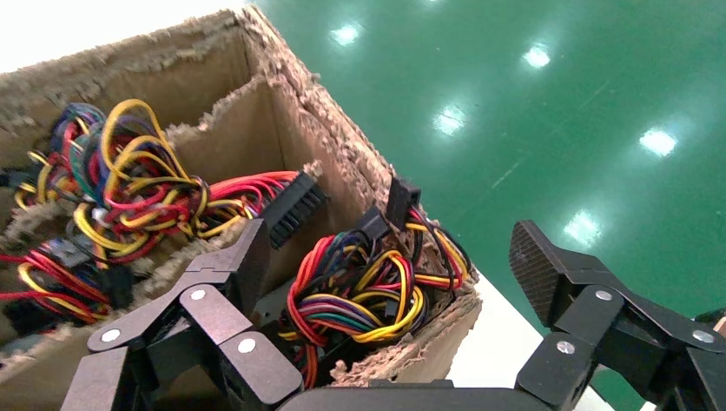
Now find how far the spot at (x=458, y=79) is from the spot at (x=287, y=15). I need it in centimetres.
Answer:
Straight line: 89.8 centimetres.
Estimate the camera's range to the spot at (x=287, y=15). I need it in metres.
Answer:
It's about 1.864 metres away.
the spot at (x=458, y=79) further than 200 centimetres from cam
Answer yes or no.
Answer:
No
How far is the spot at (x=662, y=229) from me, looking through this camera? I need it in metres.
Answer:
The spot at (x=662, y=229) sits about 1.348 metres away.
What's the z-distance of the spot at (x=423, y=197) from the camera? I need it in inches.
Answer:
Roughly 54.3 inches.
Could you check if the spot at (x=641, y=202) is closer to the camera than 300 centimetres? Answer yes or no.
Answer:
Yes
